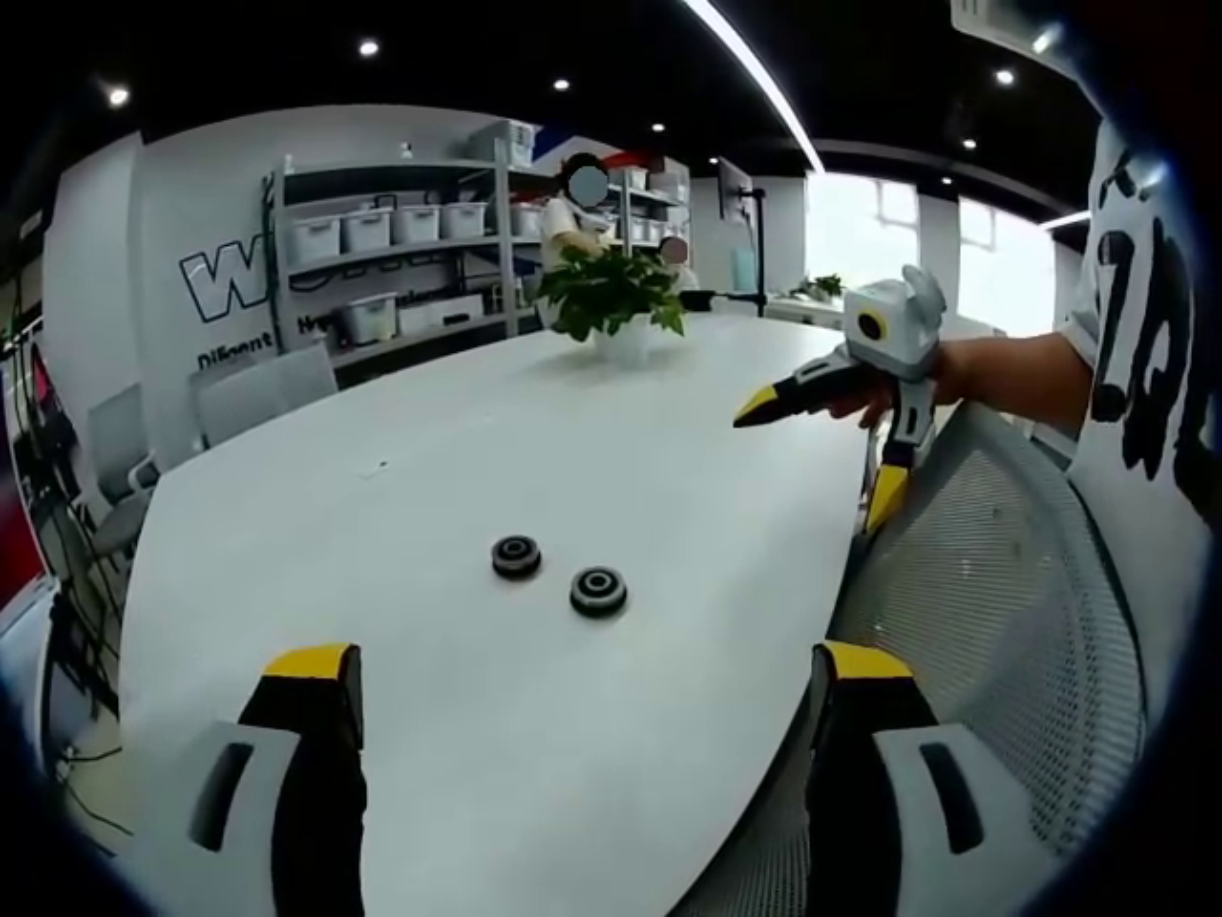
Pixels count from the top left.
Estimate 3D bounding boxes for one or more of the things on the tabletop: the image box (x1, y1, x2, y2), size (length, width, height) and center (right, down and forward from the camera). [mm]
black round wheel: [571, 567, 628, 619], [41, 34, 22], [-7, 109, 304] mm

